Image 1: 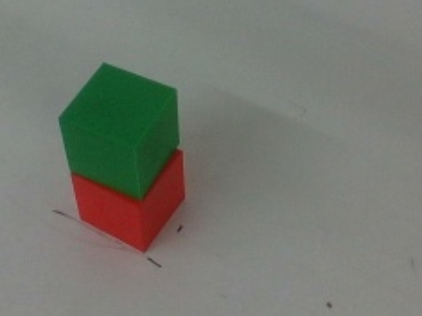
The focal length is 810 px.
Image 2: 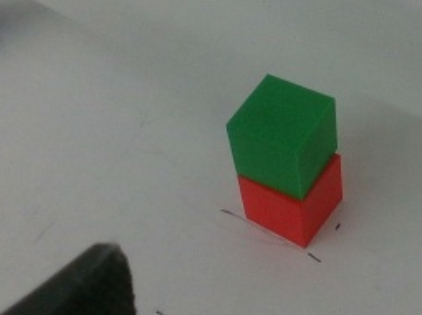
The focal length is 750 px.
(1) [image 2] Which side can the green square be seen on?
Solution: Right
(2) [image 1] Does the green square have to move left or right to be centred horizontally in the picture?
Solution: Right
